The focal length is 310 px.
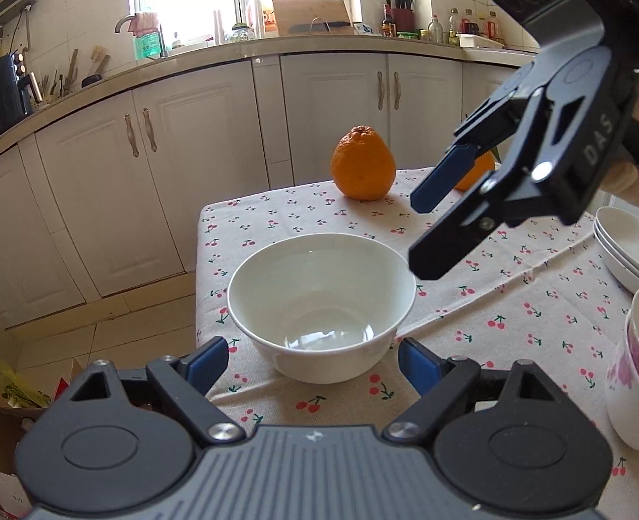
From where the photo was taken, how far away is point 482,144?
0.167 meters

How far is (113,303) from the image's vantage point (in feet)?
3.327

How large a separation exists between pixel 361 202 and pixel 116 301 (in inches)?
42.93

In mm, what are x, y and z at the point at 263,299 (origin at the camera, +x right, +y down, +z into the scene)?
(-37, 26, 199)

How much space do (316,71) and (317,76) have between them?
0.72 inches

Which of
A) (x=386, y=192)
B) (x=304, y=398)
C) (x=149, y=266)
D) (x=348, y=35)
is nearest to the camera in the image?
(x=304, y=398)

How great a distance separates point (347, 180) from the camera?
36.3cm

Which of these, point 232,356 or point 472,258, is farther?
point 472,258

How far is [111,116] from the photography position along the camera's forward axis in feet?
2.278

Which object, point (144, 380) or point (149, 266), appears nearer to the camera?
point (144, 380)

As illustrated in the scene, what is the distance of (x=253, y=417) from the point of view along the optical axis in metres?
0.158

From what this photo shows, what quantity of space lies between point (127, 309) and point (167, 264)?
0.928ft

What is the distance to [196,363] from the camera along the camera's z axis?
10.9 cm

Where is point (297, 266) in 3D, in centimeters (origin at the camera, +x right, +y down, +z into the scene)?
(-1.6, 0.5, 21.7)

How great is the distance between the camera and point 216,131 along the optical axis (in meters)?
0.859

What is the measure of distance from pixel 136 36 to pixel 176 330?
116.3 centimetres

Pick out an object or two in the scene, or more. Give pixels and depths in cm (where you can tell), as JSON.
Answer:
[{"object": "floral bowl", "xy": [630, 375]}, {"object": "white bowl", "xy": [322, 305], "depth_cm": 22.8}]

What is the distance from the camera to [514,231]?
1.031 ft
